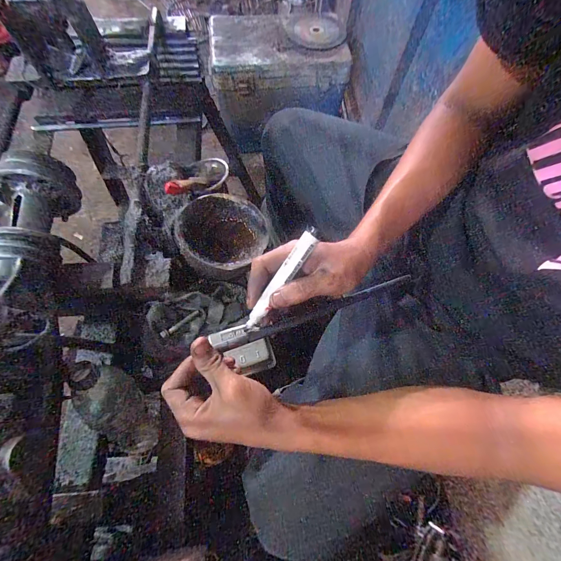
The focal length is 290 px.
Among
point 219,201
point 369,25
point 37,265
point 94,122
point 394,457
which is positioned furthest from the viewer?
point 369,25

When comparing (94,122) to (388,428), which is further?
(94,122)

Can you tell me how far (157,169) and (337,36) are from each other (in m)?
1.00

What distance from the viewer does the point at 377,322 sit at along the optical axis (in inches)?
15.76

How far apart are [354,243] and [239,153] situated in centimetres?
47.5

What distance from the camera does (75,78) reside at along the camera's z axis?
459 millimetres

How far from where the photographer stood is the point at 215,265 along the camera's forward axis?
15.79 inches

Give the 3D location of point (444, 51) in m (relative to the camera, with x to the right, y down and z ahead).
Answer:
(0.405, -0.565, 0.725)

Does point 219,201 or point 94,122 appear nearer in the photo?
point 219,201

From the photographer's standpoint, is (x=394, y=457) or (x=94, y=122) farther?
(x=94, y=122)

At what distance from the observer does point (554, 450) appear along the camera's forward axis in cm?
23.1

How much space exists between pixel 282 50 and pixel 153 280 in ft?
3.48

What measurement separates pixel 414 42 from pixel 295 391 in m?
0.94

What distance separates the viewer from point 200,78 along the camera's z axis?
0.57 meters

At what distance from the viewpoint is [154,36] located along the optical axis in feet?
1.69

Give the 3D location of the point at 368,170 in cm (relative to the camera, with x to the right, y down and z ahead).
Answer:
(29.7, -37.1, 98.7)

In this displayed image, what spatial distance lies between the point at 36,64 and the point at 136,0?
1.92m

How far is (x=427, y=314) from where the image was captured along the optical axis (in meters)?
0.38

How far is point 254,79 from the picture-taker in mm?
1010

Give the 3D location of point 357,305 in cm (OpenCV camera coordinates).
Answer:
(10.8, 3.5, 41.0)

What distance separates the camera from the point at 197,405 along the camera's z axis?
0.28 meters

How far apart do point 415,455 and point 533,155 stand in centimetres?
27.9

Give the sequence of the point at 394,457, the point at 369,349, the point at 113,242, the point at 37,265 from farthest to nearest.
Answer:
1. the point at 113,242
2. the point at 369,349
3. the point at 37,265
4. the point at 394,457
